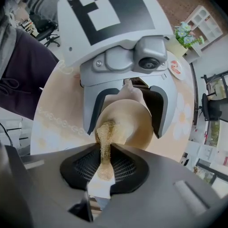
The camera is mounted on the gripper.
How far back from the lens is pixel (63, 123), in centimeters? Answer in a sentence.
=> Measured from the camera, pixel (63, 123) is 16 centimeters away.
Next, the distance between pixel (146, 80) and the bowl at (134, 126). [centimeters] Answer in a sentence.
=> Between pixel (146, 80) and the bowl at (134, 126), the distance is 9 centimeters.
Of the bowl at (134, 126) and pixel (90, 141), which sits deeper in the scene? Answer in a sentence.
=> As for the bowl at (134, 126) and pixel (90, 141), the farther away is pixel (90, 141).
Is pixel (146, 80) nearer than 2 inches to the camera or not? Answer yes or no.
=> no
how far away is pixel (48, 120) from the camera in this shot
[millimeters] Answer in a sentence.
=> The range from the camera to pixel (48, 120) is 150 millimeters.
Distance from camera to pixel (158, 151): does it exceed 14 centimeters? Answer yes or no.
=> yes
